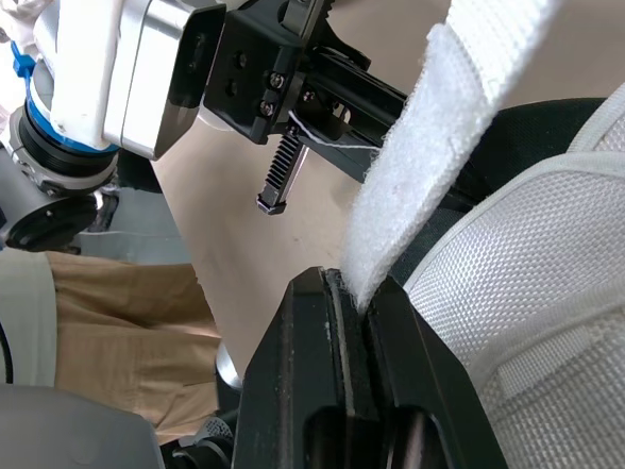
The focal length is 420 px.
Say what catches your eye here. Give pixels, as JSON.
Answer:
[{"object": "fuzzy white strap", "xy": [461, 86]}]

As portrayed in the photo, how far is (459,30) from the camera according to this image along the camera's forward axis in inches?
2.50

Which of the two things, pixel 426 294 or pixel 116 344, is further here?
pixel 116 344

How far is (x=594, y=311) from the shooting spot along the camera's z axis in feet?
0.28

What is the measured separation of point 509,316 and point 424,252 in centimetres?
4.9

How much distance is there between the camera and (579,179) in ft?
0.35

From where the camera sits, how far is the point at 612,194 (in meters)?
0.10

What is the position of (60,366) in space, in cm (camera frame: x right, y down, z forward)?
(-38.3, 20.0, 61.9)

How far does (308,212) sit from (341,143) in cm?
8.1

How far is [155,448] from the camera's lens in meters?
0.30

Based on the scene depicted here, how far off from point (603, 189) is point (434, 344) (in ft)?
0.23

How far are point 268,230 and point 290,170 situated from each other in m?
0.07

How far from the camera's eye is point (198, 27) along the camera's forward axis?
4.37 inches

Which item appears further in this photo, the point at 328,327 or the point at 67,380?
the point at 67,380

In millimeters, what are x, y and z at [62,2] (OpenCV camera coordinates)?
(-61, -56, 99)

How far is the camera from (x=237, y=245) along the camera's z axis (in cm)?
27.0

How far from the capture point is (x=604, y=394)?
3.02 inches

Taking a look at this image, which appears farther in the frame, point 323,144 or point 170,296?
point 170,296
